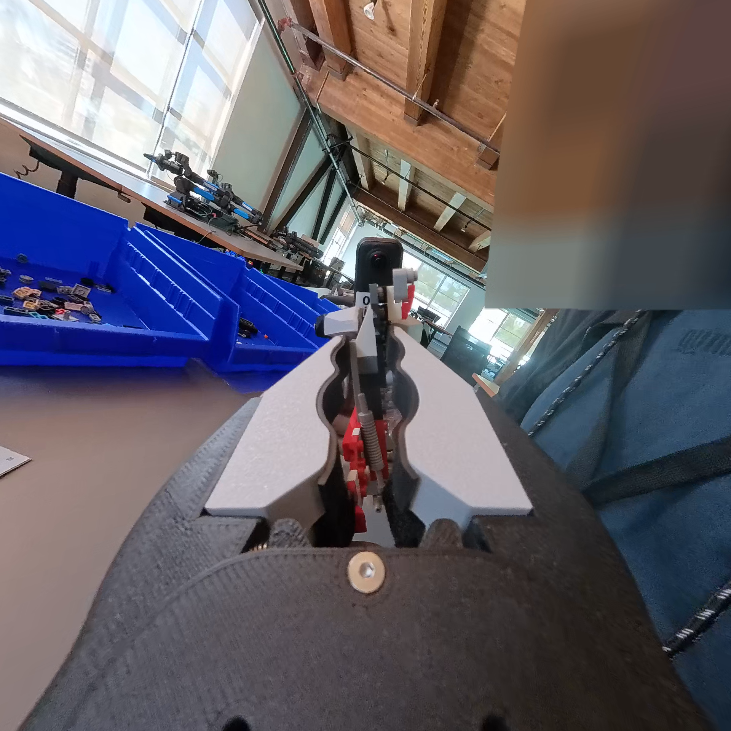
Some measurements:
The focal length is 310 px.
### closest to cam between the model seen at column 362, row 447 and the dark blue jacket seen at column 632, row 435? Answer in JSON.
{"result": "model"}

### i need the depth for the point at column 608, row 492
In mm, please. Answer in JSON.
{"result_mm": 188}

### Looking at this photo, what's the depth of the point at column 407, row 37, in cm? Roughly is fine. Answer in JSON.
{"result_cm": 340}

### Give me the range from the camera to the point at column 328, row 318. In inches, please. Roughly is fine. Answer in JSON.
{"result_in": 8}

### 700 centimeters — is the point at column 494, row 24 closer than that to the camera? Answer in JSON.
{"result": true}

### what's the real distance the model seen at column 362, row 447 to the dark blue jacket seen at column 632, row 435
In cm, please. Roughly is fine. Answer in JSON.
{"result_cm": 18}

